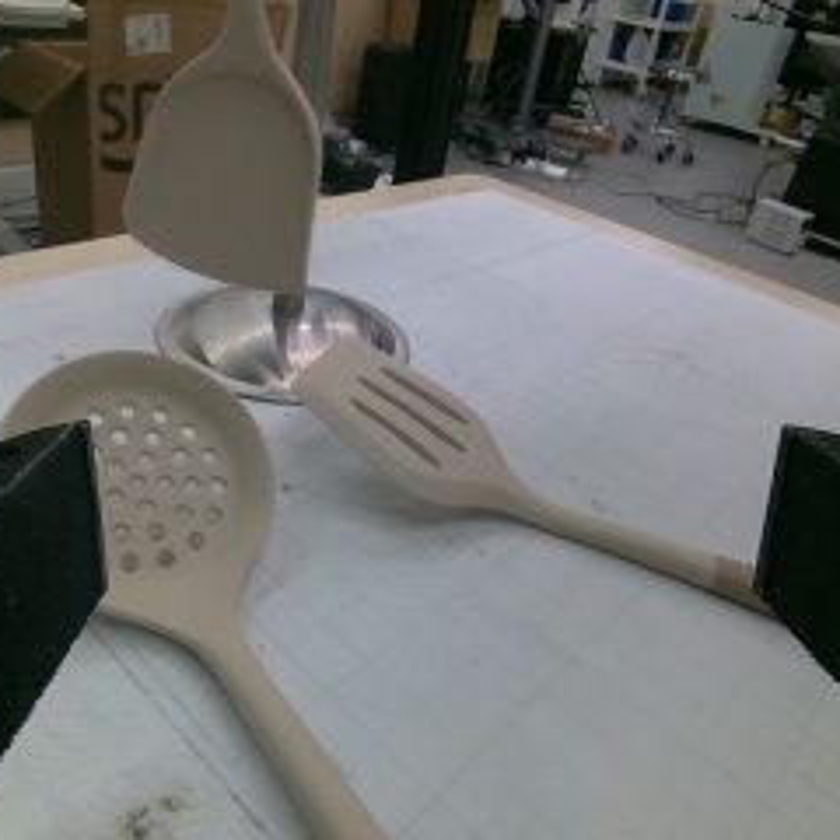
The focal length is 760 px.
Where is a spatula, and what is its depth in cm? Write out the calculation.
Location: (225, 169)
Endpoints: (144, 130), (321, 154)
Size in the image = sqrt((321 - 144)**2 + (154 - 130)**2) = 179 px
Physical size ~ 8.2 cm
Distance from the camera = focal length * physical size / size in the image = 760 * 8.2 / 179 = 34.8 cm
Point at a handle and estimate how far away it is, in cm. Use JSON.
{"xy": [313, 771], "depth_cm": 21.1}
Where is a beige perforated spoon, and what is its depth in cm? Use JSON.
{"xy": [187, 481], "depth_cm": 29.9}
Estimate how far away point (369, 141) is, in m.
3.317
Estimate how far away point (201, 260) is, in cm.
37.5
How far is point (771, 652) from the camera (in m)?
0.292
